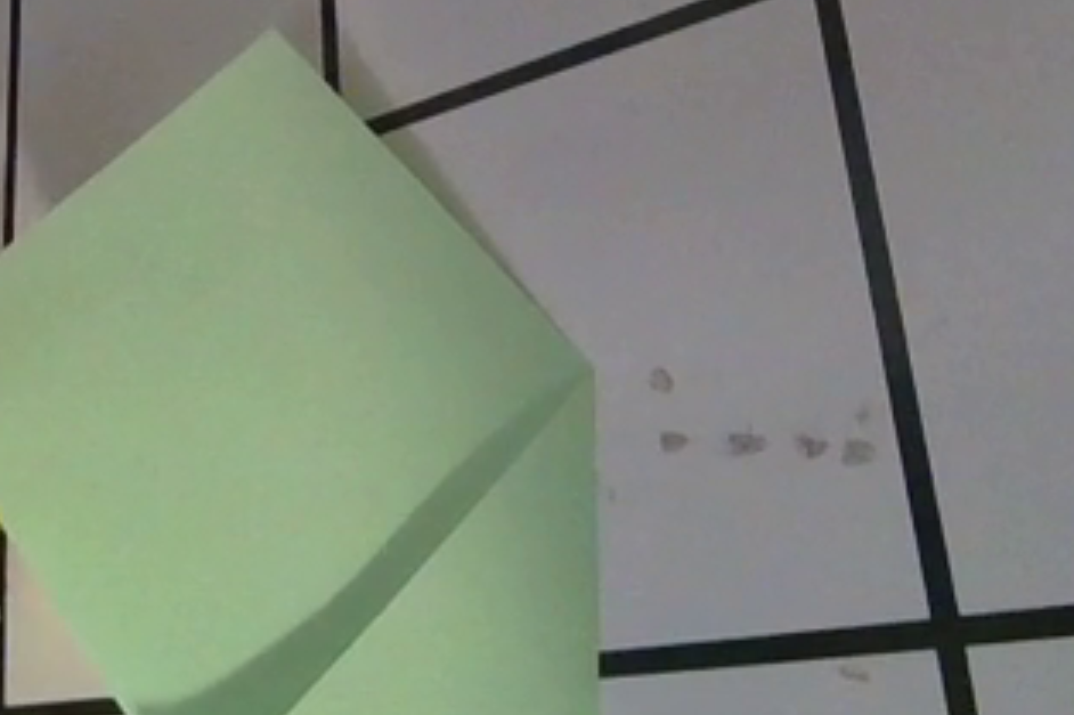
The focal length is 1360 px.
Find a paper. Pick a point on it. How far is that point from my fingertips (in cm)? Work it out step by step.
Where the fingertips would meet: at (524, 691), depth: about 9.3 cm
Paper: at (271, 425), depth: about 23.9 cm
Forward = object depth - fingertip depth = 23.9 - 9.3 = 14.6 cm
Right of the fingertips: about -4.1 cm
Down from the fingertips: about 0.7 cm
Distance = sqrt(forward^2 + right^2 + down^2) = sqrt(14.6^2 + (-4.1)^2 + 0.7^2) = 15.2 cm
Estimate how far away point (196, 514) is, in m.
0.238
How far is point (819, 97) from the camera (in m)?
0.208
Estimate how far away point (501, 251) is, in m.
0.236
